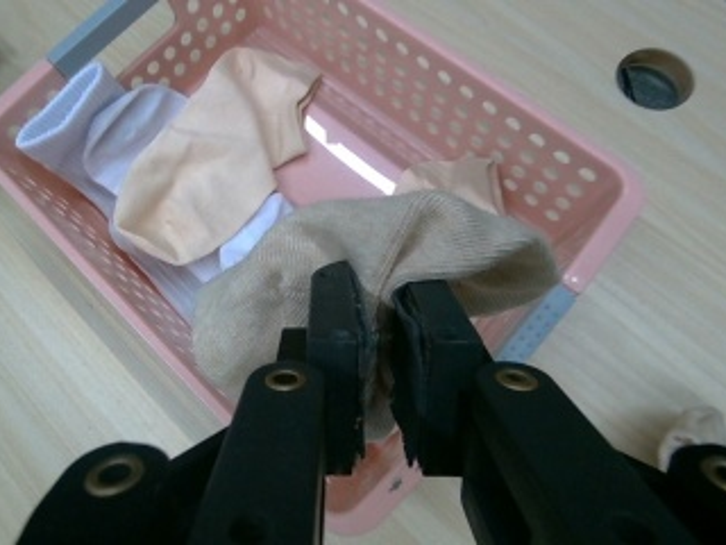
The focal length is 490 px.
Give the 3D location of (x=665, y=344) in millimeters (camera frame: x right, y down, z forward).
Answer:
(174, 41, 295)

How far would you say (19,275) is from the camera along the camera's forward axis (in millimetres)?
317

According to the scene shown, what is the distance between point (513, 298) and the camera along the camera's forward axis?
0.436 feet

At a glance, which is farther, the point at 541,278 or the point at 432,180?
the point at 432,180

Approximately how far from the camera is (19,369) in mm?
300

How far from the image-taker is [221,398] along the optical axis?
0.704 ft

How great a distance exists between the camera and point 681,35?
35.2cm

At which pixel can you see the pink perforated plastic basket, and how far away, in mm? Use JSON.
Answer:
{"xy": [577, 160], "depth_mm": 248}

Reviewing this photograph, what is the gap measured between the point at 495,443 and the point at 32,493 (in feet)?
1.055

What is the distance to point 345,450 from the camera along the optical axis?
0.081m

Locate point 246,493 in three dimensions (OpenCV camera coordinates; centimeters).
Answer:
(-1.2, 2.3, 5.1)

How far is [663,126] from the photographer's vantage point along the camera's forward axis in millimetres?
334

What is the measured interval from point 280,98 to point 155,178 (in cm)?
10.4

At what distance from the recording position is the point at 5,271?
319 millimetres

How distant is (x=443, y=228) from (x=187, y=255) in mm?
217

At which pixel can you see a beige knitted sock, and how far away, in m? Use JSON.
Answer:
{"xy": [395, 244], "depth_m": 0.109}

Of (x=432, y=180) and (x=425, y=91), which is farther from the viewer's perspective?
(x=432, y=180)

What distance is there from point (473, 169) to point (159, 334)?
0.648 ft
